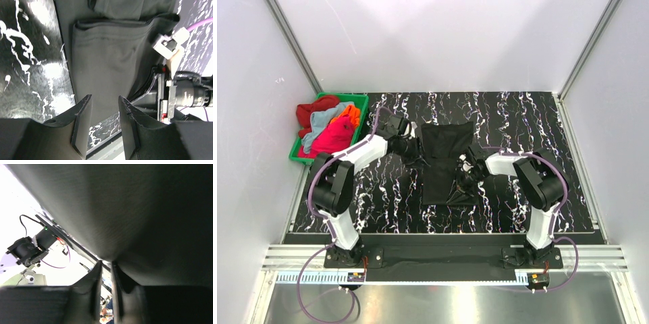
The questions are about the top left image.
What's the approach-axis offset to the black t-shirt at <106, 53> from the fingertips (cm)? A rough figure will do. Answer in JSON.
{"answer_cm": 8}

